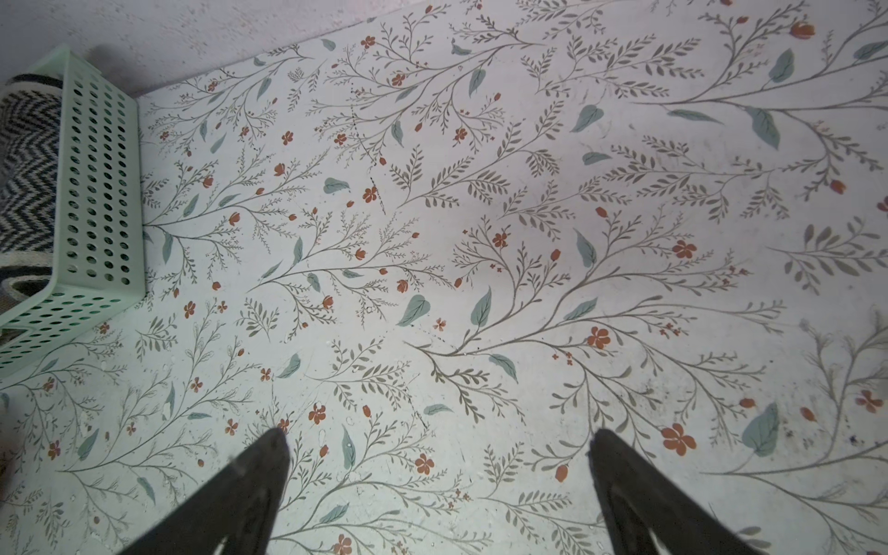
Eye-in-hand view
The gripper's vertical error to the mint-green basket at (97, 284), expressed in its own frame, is 6.7 centimetres down.
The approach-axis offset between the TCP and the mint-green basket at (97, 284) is 21.7 centimetres.
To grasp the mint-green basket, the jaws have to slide left.
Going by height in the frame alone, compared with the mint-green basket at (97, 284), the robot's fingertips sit lower.
